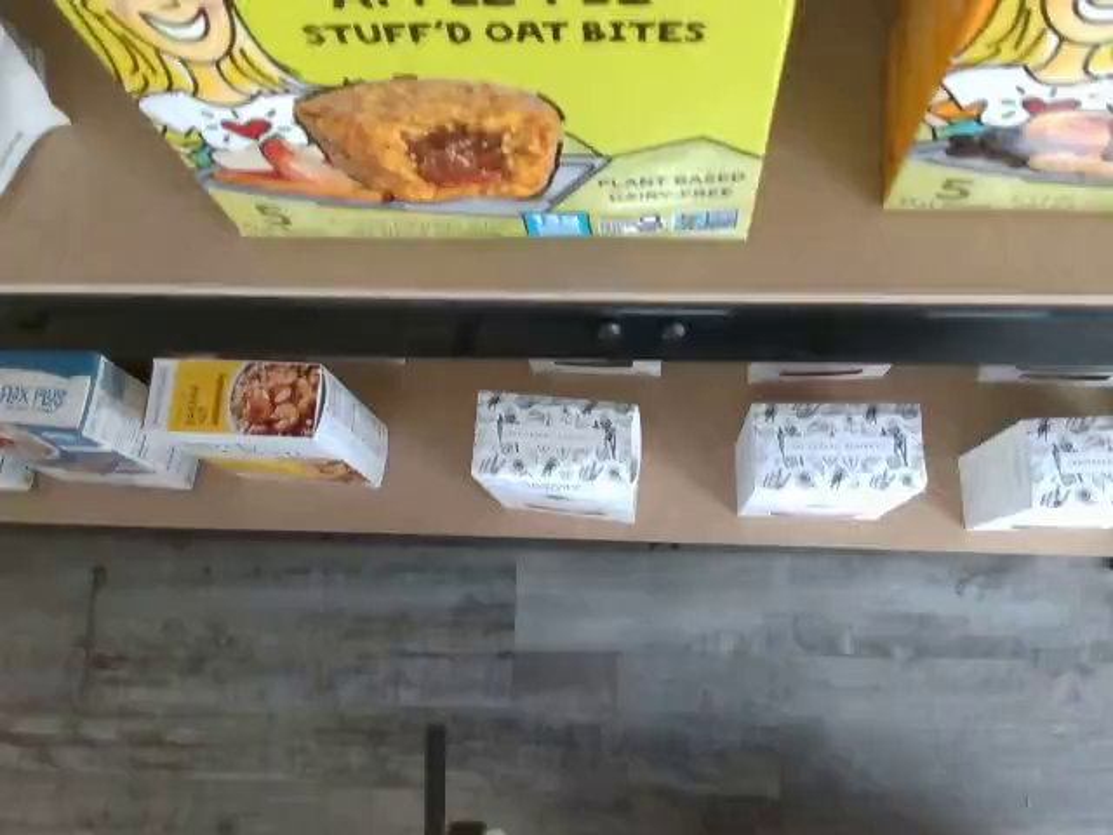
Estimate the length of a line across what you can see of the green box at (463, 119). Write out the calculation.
True size ≈ 15.2 cm
Edges: (150, 119), (769, 119)
Size in pixels = 769 - 150 = 619 px
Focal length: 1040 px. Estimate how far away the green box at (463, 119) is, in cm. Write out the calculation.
Depth = focal length * true size / size in pixels = 1040 * 15.2 / 619 = 25.5 cm
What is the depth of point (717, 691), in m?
0.98
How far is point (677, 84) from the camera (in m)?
0.24
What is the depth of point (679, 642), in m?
0.99
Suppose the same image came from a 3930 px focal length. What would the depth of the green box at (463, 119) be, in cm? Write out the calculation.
Depth = focal length * true size / size in pixels = 3930 * 15.2 / 619 = 96.5 cm
